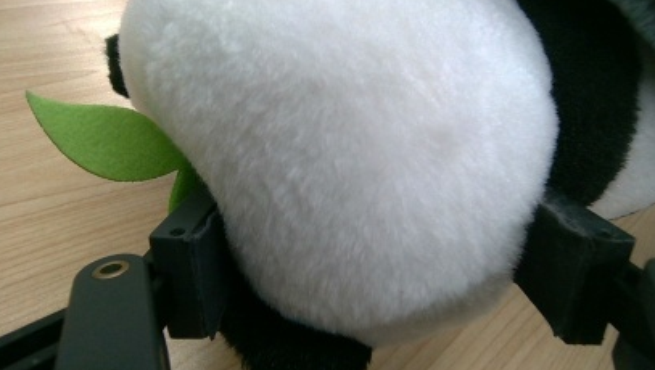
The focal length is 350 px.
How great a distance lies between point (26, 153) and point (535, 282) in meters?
0.189

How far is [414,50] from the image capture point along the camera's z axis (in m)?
0.064

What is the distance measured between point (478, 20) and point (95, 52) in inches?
8.19

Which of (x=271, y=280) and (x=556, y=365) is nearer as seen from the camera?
(x=271, y=280)

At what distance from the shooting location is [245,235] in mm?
74

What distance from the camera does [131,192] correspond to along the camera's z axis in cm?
14.7

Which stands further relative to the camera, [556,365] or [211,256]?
[556,365]

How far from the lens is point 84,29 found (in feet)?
0.674

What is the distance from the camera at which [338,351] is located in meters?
0.071

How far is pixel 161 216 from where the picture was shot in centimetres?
14.4

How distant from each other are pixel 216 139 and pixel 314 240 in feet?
0.097

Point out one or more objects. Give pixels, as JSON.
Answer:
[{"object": "green felt leaf", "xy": [100, 140]}]

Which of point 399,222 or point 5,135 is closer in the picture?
point 399,222

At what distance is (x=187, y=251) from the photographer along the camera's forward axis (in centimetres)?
6.8

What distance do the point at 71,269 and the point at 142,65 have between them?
0.299 feet

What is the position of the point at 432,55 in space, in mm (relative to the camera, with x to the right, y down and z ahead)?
(19, -24, 64)

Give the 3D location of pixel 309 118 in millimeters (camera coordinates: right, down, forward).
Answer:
(-4, -14, 73)

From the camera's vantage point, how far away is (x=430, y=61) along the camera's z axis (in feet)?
0.211
